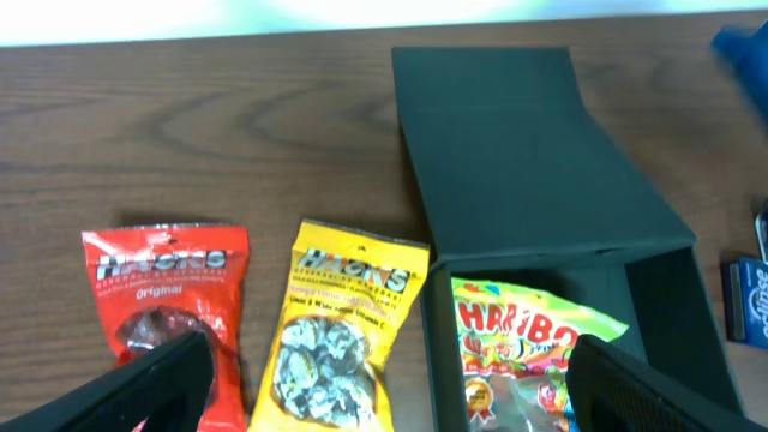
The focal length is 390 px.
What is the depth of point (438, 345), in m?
0.30
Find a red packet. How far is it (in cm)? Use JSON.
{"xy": [166, 269], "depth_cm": 28.9}
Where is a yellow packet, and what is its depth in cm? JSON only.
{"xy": [358, 270], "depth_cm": 30.3}
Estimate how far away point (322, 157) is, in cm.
36.4
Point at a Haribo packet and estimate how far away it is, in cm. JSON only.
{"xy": [521, 325], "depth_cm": 30.3}
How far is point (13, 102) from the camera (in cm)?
34.5
